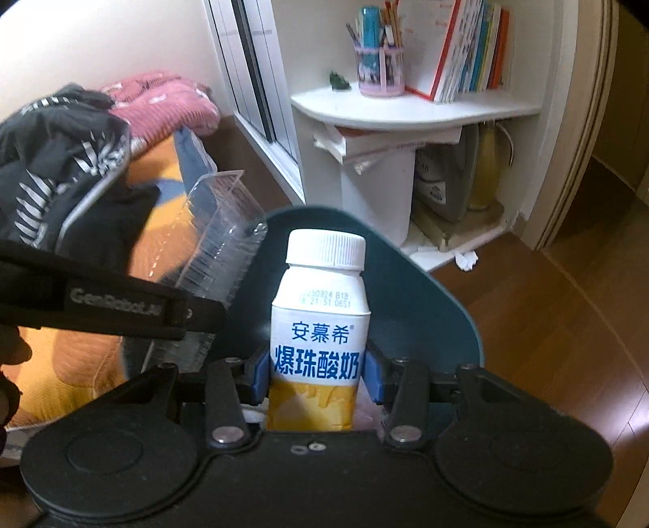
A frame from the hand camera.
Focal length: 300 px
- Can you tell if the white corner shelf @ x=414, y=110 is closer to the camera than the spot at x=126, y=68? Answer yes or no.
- Yes.
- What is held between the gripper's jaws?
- A white yogurt bottle
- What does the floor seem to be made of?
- It seems to be made of wood or wood-look boards.
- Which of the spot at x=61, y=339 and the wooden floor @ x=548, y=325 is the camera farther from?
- The wooden floor @ x=548, y=325.
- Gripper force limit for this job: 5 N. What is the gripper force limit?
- 5 N
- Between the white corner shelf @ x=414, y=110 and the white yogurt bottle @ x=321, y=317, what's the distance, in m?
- 0.491 metres.
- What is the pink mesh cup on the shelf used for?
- It is used for holding pens and pencils.
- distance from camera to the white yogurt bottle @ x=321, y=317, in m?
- 0.115 metres.
